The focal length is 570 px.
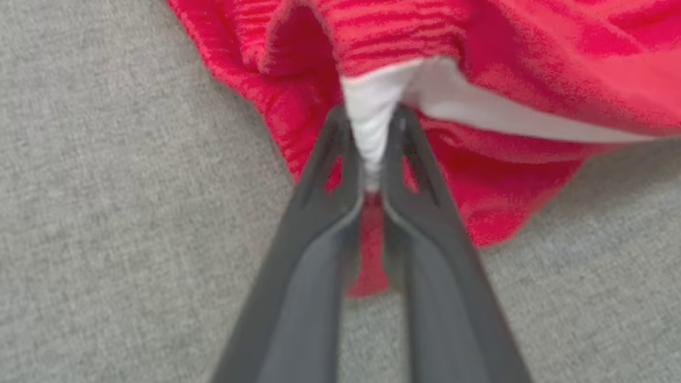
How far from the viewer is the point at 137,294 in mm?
153

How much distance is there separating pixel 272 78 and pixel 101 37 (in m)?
0.06

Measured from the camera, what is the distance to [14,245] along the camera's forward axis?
0.15 m

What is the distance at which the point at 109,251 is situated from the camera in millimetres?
155

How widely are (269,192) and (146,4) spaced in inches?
3.12

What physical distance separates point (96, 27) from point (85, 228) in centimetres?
6.7

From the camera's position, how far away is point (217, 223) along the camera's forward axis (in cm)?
16.0

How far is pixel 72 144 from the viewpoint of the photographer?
16.3 centimetres

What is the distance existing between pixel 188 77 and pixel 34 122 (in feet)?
0.15

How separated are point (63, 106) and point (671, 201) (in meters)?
0.19

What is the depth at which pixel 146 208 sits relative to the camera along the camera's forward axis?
15.9 centimetres

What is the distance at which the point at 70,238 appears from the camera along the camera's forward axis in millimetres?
155

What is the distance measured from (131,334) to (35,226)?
0.04m

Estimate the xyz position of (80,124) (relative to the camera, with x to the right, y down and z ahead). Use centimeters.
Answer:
(-7.6, -2.0, 16.5)

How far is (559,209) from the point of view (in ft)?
0.57

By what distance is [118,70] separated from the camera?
17.3cm

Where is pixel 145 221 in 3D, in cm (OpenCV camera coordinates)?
(-5.3, 0.8, 15.8)

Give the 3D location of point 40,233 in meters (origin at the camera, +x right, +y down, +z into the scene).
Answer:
(-0.079, 0.011, 0.154)
